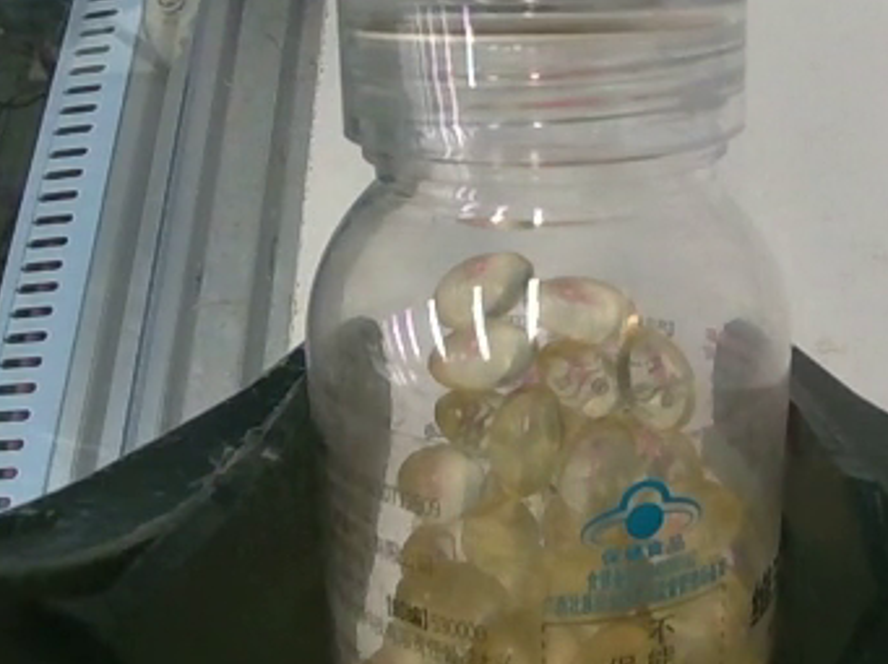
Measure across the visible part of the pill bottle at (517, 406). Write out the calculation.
Actual size ≈ 4.8 cm
Endpoints: (313, 406), (785, 406)
Size in the image = 785 - 313 = 472 px
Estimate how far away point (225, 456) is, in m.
0.09
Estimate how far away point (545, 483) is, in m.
0.09
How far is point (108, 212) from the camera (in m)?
0.42
